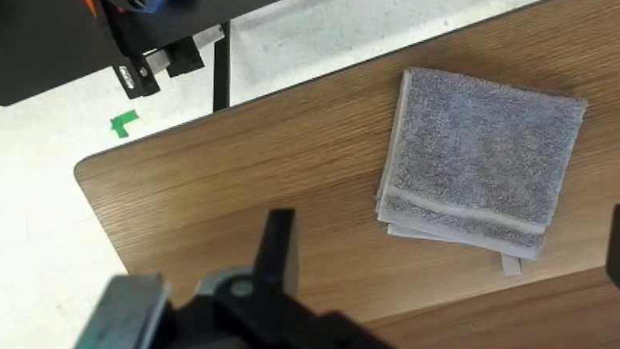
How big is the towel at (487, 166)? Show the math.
True size ≈ 17.0 cm
Opposite edges: (389, 146), (561, 182)
Size in pixels = √((561 − 389)² + (182 − 146)²) = 176 px
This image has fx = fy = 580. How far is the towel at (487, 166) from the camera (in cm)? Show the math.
Distance from the camera = focal length × true size ÷ size in pixels = 580 × 17.0 ÷ 176 = 56.0 cm
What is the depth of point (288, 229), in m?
0.144
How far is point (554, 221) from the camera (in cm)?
60.8
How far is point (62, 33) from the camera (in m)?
0.517
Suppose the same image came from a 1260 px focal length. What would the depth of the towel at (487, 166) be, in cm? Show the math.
Distance from the camera = focal length × true size ÷ size in pixels = 1260 × 17.0 ÷ 176 = 121.7 cm
